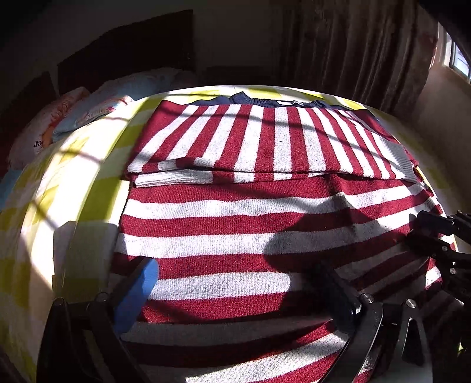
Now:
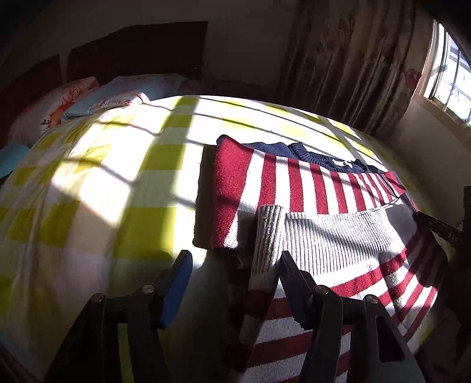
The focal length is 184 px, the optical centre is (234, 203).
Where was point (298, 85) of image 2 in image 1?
[300, 62]
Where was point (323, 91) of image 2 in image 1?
[328, 65]
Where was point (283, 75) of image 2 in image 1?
[284, 53]
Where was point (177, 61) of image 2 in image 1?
[168, 54]
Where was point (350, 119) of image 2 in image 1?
[361, 95]
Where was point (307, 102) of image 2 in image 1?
[312, 80]
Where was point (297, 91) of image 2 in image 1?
[300, 68]
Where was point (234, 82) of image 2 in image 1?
[232, 66]
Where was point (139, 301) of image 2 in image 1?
on the gripper
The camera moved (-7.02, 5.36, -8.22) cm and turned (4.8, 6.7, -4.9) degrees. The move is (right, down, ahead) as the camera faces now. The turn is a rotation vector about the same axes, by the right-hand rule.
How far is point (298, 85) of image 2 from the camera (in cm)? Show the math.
Same point in image 1: (300, 62)
Lens distortion: too large to triangulate
Estimated depth: about 110.8 cm
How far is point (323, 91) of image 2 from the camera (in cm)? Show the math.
Same point in image 1: (328, 65)
Lens distortion: too large to triangulate
Estimated depth: about 85.2 cm
